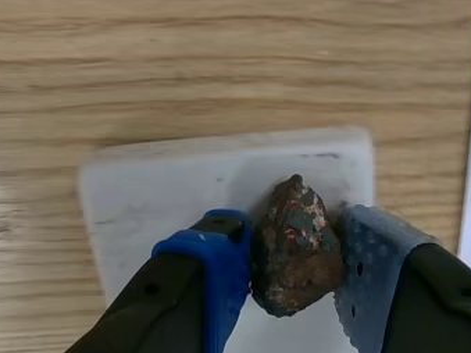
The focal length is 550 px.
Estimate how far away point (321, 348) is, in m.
0.127
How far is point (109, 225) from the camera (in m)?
0.111
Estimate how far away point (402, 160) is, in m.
0.121
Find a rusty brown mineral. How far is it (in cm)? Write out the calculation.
Position in the image: (296, 248)
Edges: (252, 245), (339, 245)
Apparent size = 339 - 252 = 87 px
Physical size ~ 1.9 cm
Depth = focal length * physical size / apparent size = 550 * 1.9 / 87 = 12.0 cm
